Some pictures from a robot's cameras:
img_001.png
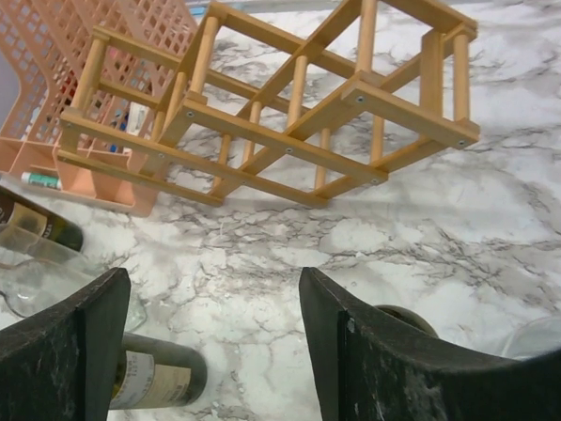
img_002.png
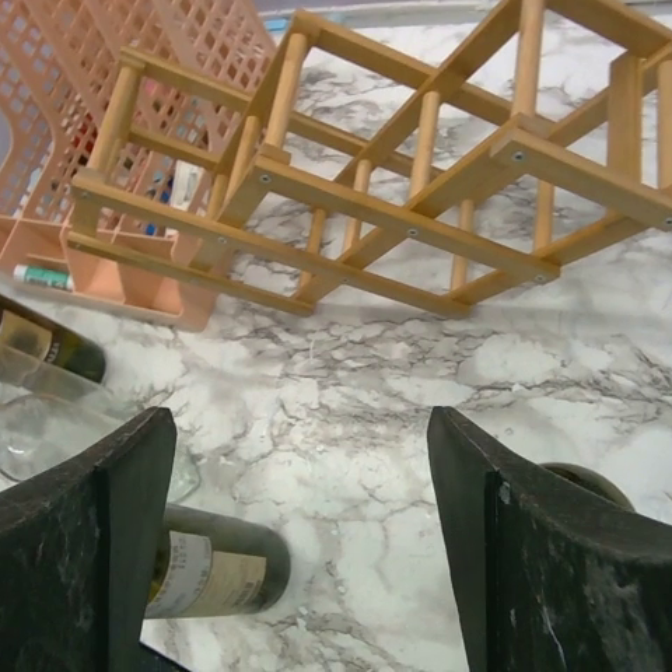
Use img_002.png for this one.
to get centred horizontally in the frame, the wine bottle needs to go right.
